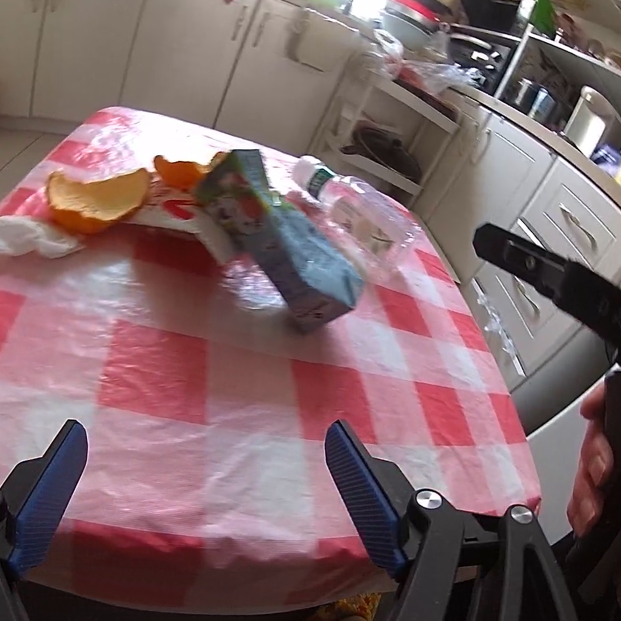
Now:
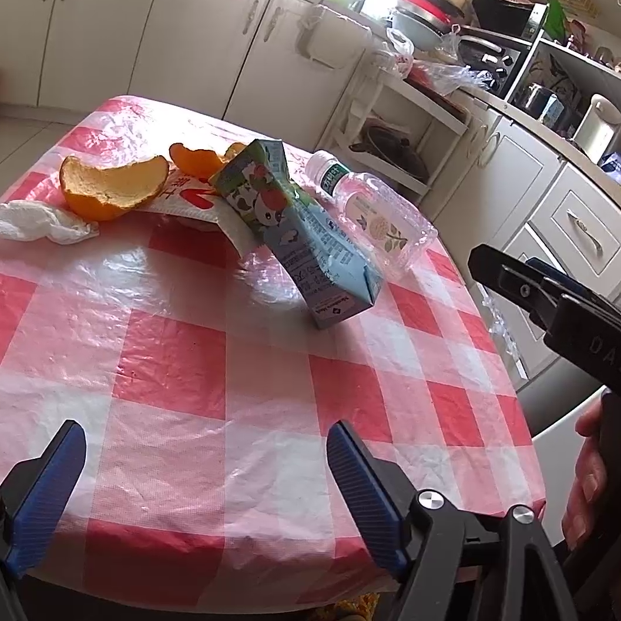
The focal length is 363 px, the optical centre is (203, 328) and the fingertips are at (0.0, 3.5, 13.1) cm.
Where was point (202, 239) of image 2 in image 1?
[186, 249]
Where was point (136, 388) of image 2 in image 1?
[119, 395]
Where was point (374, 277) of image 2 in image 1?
[355, 280]
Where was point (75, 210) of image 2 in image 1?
[62, 224]
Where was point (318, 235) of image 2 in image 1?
[296, 241]
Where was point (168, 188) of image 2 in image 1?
[152, 200]
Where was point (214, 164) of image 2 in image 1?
[194, 175]
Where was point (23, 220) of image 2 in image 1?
[11, 235]
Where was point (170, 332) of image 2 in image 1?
[153, 340]
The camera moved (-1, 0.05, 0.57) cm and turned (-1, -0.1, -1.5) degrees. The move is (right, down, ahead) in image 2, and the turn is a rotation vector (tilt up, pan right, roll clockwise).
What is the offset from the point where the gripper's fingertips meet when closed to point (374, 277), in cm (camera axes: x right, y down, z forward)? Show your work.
Same point in image 1: (355, 280)
Lens distortion: too large to triangulate
Estimated depth ≈ 21.4 cm
Right of the camera ≈ 11.0 cm
Down from the camera ≈ -3.3 cm
Offset = (right, down, depth) - fingertips = (11.0, -3.3, 21.4) - (0.0, 3.5, 13.1) = (11.0, -6.8, 8.3) cm
Between the fingers? no
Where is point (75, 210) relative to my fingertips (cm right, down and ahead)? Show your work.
Same point in image 1: (62, 224)
Lens distortion: too large to triangulate
Estimated depth ≈ 21.2 cm
Right of the camera ≈ -8.2 cm
Down from the camera ≈ -7.5 cm
Offset = (right, down, depth) - fingertips = (-8.2, -7.5, 21.2) - (0.0, 3.5, 13.1) = (-8.2, -11.0, 8.1) cm
Between the fingers? no
